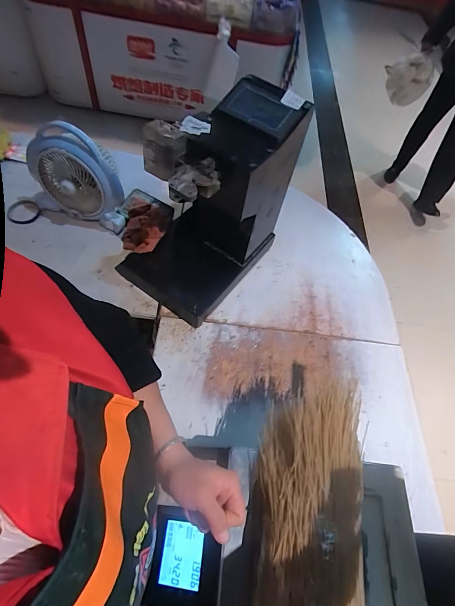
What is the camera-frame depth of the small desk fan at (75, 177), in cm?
86.2
